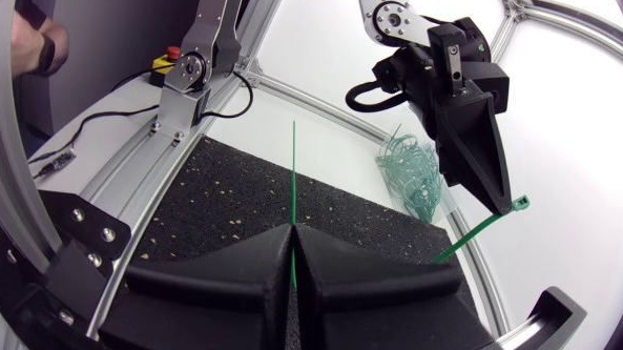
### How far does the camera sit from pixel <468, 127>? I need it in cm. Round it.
14 cm

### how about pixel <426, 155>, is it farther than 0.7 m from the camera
No

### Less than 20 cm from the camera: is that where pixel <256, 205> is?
No

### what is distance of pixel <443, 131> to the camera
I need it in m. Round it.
0.15 m

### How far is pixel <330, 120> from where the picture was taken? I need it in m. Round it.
0.72 m

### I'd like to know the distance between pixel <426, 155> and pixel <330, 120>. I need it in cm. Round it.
35 cm

